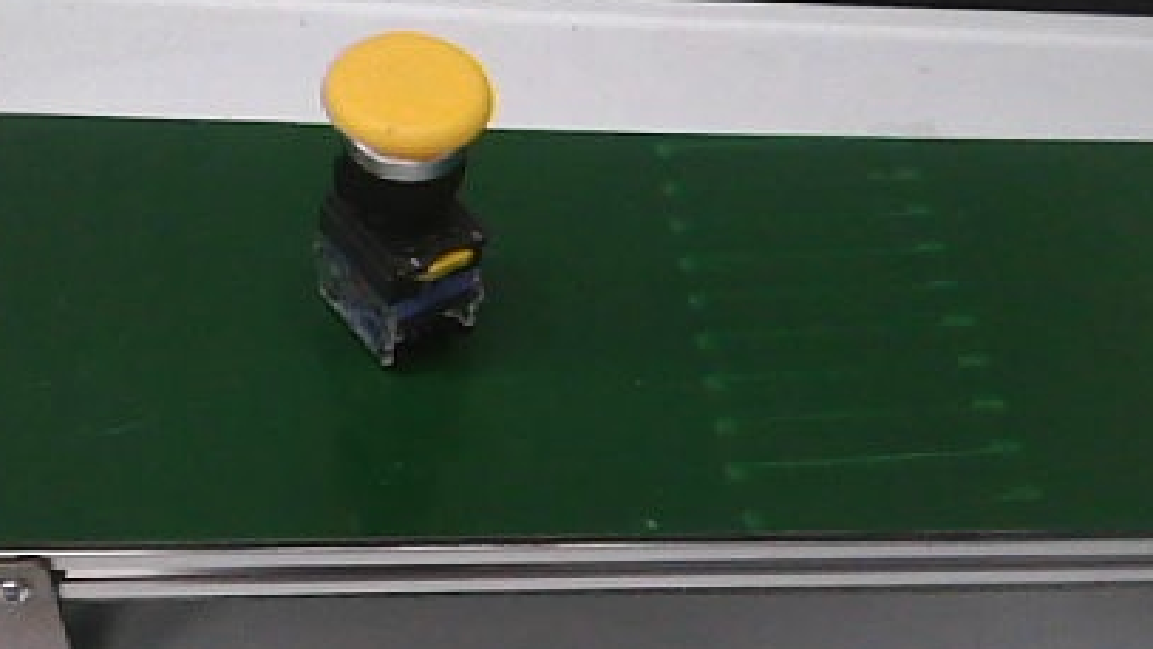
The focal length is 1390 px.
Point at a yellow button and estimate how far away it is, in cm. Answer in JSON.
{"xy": [400, 92], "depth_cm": 31.0}
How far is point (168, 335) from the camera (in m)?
0.355
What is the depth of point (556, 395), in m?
0.357
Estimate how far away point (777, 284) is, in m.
0.388
